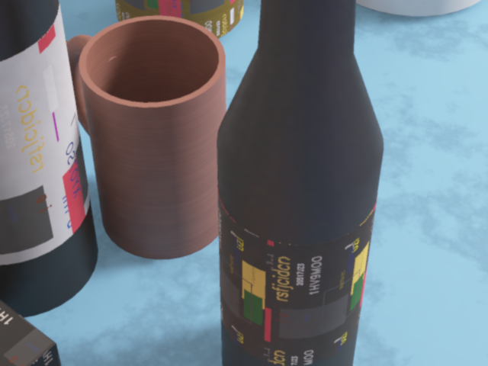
Depth order question: does the spot at pixel (122, 233) come after the spot at pixel (56, 101) going away from the camera? Reply YES or NO. -> YES.
Measure the spot at pixel (364, 295) to the mug at (152, 140), straight line. Use cm. -> 13.0 centimetres.
How far into the scene is the mug at (152, 140), counting from the camera, in cm? -> 43.5 centimetres.
How far does the spot at pixel (90, 178) lie from the point of view of this shot, in cm? -> 53.3 centimetres.
Say the depth of the spot at pixel (309, 250). Use cm. -> 35.0 centimetres.
I want to know how far the spot at pixel (122, 233) is from the spot at pixel (90, 178). Use cm. -> 5.8 centimetres.
What's the camera's distance to the spot at pixel (364, 295), in cm? -> 47.7 centimetres.
camera to the spot at pixel (396, 22) distance pls
Use cm. -> 63.3 centimetres.
